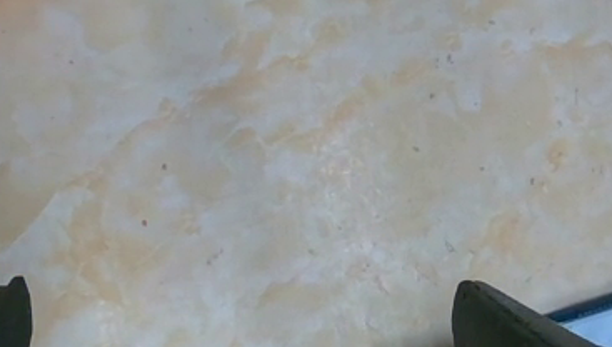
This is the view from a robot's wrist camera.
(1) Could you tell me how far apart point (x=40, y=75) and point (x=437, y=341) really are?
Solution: Around 8.5 inches.
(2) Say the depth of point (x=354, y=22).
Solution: Around 13.0 inches.
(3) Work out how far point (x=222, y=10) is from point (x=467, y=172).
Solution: Around 5.4 inches.
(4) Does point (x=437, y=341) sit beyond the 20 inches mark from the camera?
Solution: No.
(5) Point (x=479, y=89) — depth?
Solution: Around 13.8 inches.
